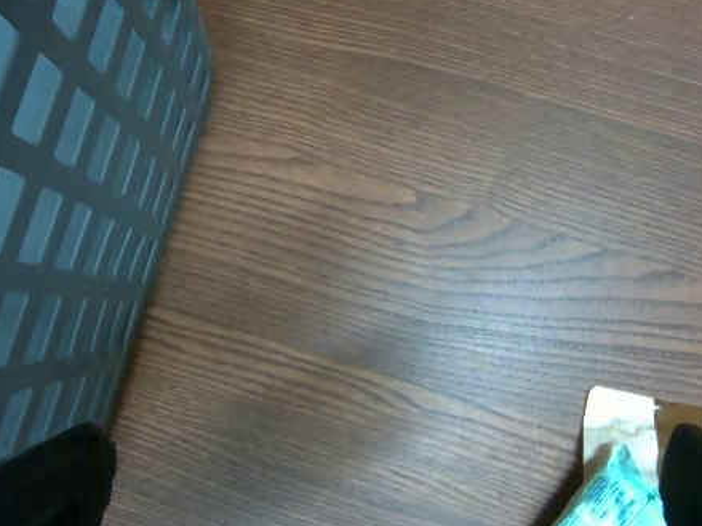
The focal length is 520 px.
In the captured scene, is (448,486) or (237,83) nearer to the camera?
(448,486)

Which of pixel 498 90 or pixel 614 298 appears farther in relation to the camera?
pixel 498 90

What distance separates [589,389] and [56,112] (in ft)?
1.069

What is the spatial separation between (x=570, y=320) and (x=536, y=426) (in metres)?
0.073

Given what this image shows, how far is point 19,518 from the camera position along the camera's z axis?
72 millimetres

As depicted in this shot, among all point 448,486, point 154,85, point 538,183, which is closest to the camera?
point 154,85

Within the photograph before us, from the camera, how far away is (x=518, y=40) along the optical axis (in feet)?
1.196

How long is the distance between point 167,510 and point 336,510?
10.6cm

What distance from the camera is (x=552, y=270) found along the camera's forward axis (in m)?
0.341

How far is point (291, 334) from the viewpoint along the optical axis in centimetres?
34.0

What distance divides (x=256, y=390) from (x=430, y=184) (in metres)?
0.178

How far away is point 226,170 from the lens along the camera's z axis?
355 mm

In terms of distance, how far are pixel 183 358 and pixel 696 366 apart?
338 mm

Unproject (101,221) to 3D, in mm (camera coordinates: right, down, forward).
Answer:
(-114, -19, 245)

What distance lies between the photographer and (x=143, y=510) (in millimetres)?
328

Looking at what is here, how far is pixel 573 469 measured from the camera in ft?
1.061

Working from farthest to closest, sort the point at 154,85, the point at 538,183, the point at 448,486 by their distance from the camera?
the point at 538,183
the point at 448,486
the point at 154,85

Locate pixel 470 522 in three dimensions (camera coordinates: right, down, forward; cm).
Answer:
(7.6, 16.4, 32.1)

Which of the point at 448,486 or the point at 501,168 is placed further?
the point at 501,168

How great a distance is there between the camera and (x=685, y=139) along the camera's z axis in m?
0.352

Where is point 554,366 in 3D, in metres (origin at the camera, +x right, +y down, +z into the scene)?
(0.134, 0.068, 0.333)

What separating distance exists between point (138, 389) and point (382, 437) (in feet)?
0.522

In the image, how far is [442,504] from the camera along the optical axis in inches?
12.71
